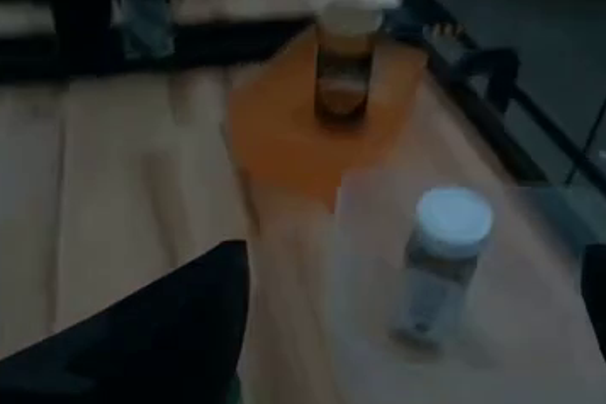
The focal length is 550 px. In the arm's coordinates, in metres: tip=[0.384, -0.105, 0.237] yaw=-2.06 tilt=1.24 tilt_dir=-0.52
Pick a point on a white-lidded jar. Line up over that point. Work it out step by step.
White-lidded jar: pixel (454, 214)
Spot straight below the gripper: below the image
Offset right in the image ≈ 0.048 m
Offset up in the image ≈ 0.156 m
Image right, in the arm's axes = (cos(yaw), sin(yaw)) = (cos(-2.06), sin(-2.06)) = (-0.470, -0.883)
Image up, in the arm's axes = (-sin(yaw), cos(yaw)) = (0.883, -0.470)
Move = offset right · image right + offset up · image up = 0.048 · (-0.470, -0.883) + 0.156 · (0.883, -0.470) = (0.115, -0.116) m
Target = tip + move = (0.384, -0.105) + (0.115, -0.116) = (0.499, -0.221) m
Length of the move = √(0.115² + (-0.116)²) = 0.163 m
Lined up to begin with (within 0.02 m)? 0.163 ≥ 0.02, so no
